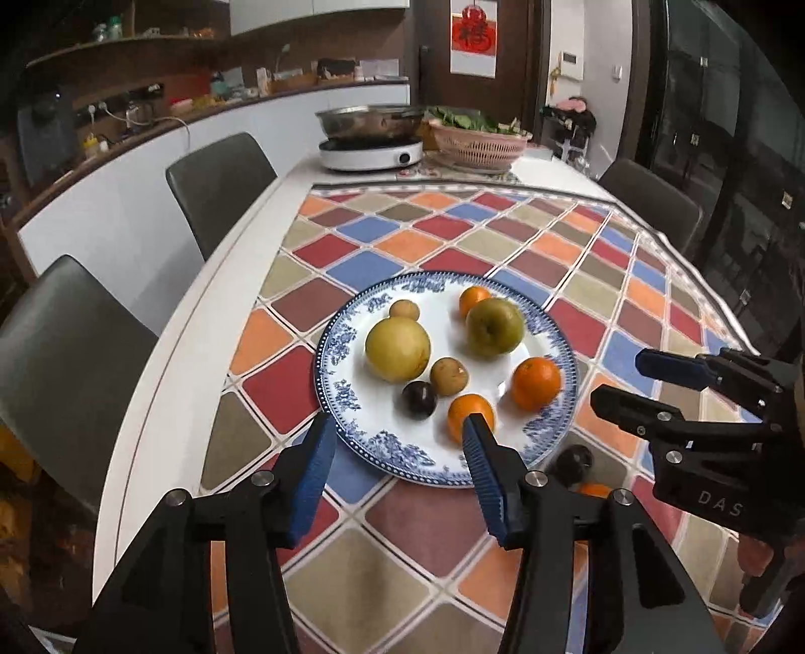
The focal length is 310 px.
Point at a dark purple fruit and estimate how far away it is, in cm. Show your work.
Location: (417, 396)
Edges: (409, 382), (430, 414)
Apparent size = sqrt((430 - 409)**2 + (414 - 382)**2) = 38 px
Physical size ~ 2.6 cm
Depth = focal length * physical size / apparent size = 310 * 2.6 / 38 = 21.2 cm
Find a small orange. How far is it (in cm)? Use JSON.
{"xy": [538, 378], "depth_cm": 20.0}
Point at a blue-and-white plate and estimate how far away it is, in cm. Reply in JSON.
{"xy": [417, 451], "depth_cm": 19.4}
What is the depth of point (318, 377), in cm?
23.0
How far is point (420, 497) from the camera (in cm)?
18.1
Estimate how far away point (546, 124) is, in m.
1.592
